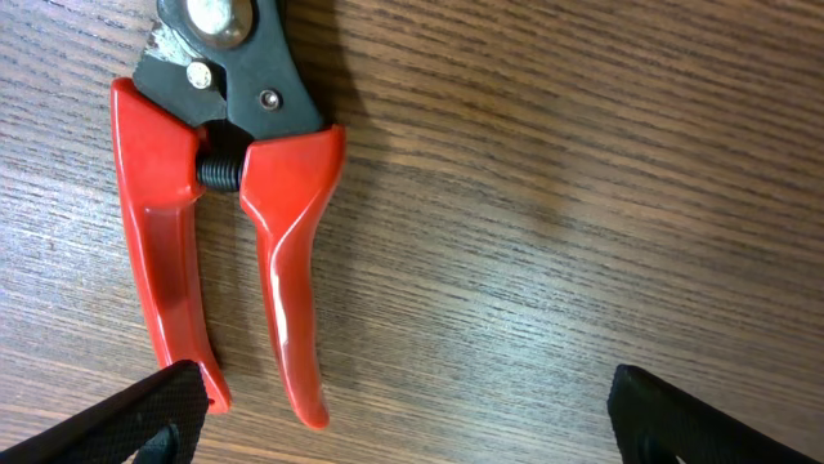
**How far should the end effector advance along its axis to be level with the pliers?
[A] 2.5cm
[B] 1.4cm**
A

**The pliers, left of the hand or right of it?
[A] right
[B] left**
B

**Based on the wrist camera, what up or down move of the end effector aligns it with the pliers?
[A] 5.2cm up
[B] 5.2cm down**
A

